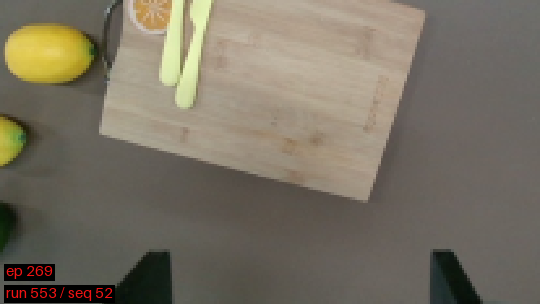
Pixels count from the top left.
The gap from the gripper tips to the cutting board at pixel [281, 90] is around 35.1 cm.
